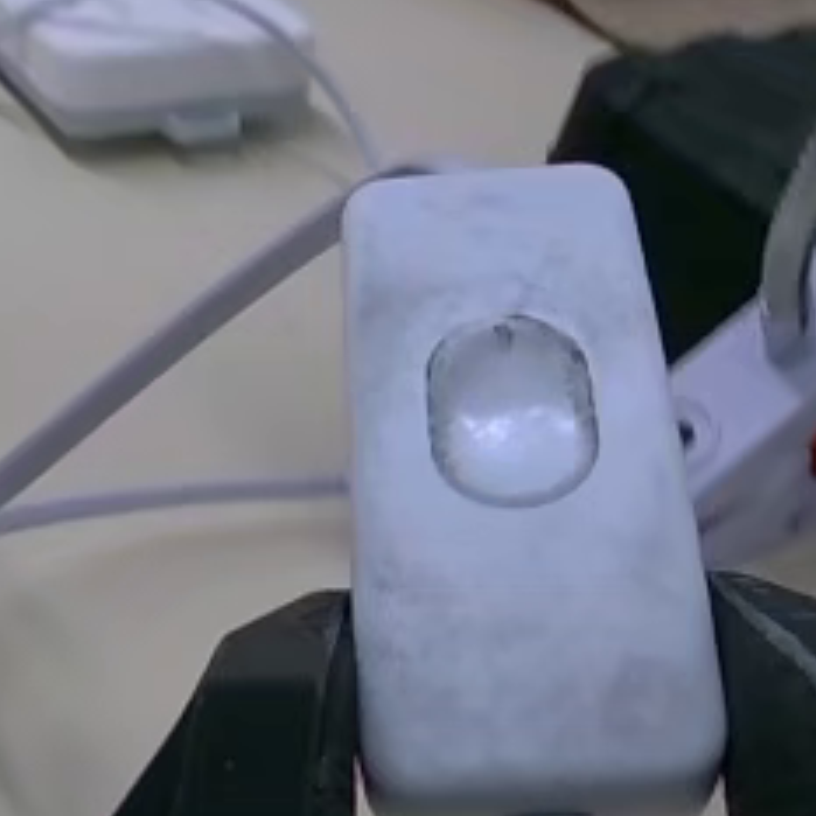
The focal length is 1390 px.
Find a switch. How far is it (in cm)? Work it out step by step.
Location: (520, 488)
Endpoints: (429, 411), (593, 411)
Size in the image = 593 - 429 = 164 px
True size ~ 1.2 cm
Depth = focal length * true size / size in the image = 1390 * 1.2 / 164 = 10.2 cm
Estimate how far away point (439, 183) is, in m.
0.112
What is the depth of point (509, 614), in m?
0.093
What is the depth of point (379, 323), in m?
0.105
